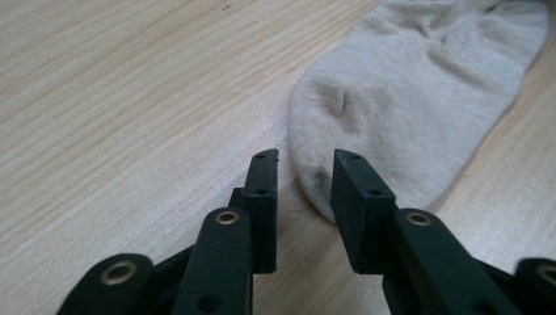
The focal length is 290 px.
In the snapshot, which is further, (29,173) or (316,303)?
(29,173)

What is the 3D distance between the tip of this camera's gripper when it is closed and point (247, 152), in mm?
27

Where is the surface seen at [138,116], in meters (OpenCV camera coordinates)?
(-0.066, -0.020, 0.134)

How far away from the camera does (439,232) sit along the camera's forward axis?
0.063 meters

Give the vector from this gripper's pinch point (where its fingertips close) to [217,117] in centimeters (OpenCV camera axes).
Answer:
(-3.8, -2.6, 1.9)

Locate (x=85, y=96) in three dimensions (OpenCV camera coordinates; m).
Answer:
(-0.095, -0.030, 0.139)

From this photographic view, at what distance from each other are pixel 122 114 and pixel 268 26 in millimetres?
90

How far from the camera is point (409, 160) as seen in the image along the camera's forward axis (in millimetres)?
99

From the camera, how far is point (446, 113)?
11.2cm

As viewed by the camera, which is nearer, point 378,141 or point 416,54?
point 378,141

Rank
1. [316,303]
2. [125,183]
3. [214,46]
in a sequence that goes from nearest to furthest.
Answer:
1. [316,303]
2. [125,183]
3. [214,46]

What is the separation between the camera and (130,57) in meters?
0.150

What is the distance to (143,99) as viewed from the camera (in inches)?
5.44

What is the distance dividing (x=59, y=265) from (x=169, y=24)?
13.1 centimetres

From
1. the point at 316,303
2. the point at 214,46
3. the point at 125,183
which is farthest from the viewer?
the point at 214,46

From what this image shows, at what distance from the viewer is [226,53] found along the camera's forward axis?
15.1 cm

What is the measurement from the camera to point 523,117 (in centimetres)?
12.7

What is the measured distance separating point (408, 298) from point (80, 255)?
11.2cm

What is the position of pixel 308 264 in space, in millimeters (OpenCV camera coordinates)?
(11, 39, 104)

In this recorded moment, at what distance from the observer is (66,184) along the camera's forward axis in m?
0.119

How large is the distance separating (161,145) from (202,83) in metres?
0.038

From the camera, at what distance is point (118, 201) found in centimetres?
11.6

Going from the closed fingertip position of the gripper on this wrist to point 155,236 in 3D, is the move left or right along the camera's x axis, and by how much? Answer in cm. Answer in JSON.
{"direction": "left", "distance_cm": 5.7}

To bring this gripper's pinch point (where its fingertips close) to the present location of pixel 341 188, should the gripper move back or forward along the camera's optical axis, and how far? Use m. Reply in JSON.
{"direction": "back", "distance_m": 0.027}

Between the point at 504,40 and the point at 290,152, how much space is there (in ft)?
0.405

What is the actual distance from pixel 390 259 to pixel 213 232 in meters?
0.044
